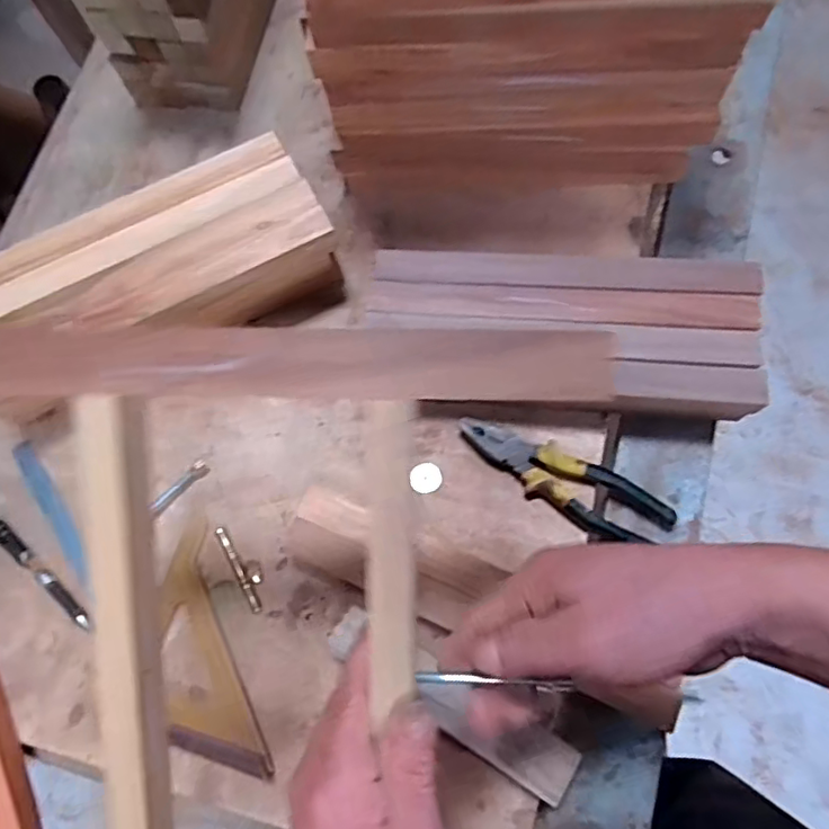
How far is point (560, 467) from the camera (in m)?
0.550
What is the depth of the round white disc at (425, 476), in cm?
57.7
